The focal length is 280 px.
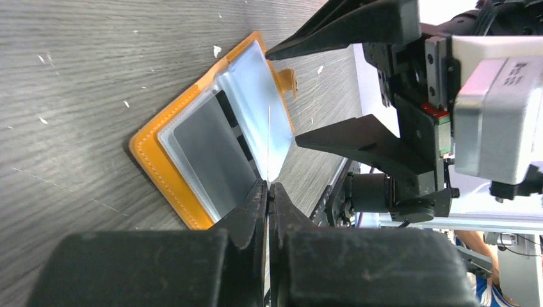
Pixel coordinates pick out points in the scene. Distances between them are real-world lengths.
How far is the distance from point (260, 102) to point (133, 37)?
105mm

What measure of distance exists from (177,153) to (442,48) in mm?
152

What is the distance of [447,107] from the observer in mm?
162

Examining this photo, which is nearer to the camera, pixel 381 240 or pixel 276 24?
pixel 381 240

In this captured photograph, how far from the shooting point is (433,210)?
0.365 meters

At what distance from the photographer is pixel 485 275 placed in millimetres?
1093

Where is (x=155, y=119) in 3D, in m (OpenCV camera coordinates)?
(-0.058, -0.018, 0.139)

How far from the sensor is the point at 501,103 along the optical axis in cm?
9.9

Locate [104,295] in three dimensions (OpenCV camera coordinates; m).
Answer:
(-0.018, 0.015, 0.030)

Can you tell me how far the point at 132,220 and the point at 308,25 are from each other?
182mm

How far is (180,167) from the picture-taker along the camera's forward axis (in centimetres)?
15.0

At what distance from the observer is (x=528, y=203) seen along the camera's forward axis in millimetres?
600

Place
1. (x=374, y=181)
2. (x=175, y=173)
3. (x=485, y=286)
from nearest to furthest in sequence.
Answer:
(x=175, y=173) → (x=374, y=181) → (x=485, y=286)

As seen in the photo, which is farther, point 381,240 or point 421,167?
point 421,167

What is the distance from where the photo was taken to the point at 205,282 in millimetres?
32

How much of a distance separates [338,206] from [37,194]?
0.354 m

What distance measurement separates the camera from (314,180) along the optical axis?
34.4cm

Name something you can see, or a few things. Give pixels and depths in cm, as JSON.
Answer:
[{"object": "open holder", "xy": [160, 160], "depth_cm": 13.9}, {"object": "thin credit card", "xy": [267, 137], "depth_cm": 22.6}]
